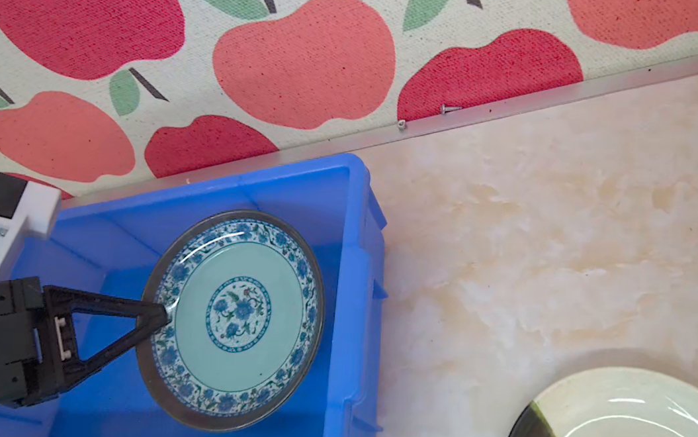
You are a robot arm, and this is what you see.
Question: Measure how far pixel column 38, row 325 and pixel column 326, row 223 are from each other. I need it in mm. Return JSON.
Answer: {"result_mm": 211}

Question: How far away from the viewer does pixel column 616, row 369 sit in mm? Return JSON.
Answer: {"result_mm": 265}

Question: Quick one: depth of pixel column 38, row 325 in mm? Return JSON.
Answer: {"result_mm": 286}

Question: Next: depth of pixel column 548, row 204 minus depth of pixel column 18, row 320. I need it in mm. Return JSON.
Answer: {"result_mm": 90}

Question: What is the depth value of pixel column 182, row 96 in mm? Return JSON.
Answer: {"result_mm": 498}

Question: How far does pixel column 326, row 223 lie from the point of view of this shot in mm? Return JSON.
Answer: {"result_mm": 384}

